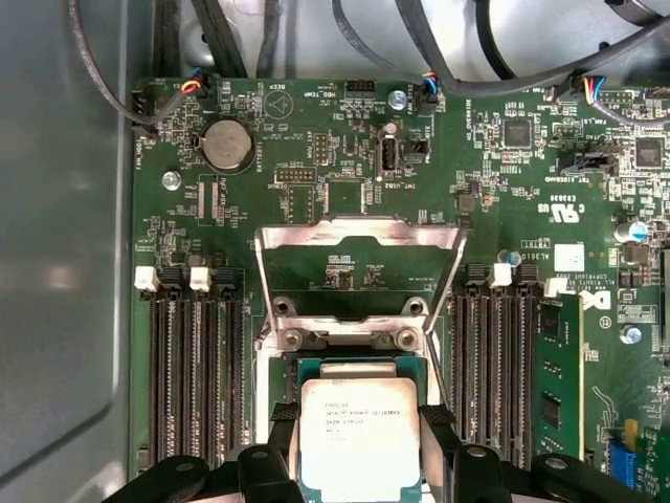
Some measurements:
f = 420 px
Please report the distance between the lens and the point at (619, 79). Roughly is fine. 19 centimeters
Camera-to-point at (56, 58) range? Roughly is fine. 13 centimeters
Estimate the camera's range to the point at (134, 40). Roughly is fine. 17 centimeters
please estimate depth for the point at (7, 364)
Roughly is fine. 11 centimeters
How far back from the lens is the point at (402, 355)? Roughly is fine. 16 centimeters
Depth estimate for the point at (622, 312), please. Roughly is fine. 18 centimeters
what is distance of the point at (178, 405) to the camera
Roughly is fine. 17 centimeters
